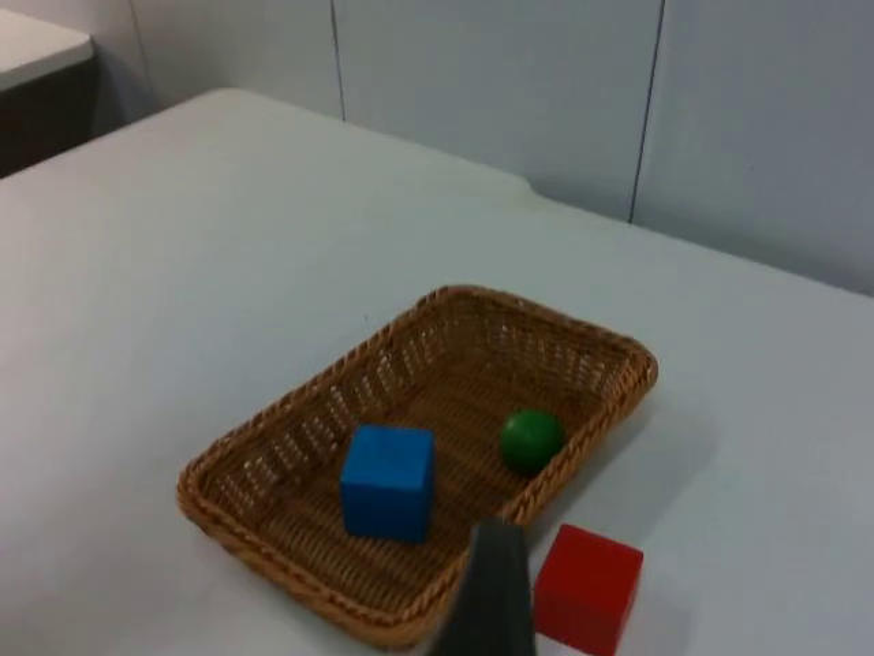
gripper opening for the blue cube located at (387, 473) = 5.5cm.
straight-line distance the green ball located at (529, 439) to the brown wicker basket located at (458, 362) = 13.6cm.
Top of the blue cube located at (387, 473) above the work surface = 6.8cm.
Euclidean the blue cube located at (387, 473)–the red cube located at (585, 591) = 13.2cm.
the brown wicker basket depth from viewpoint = 66.1cm.
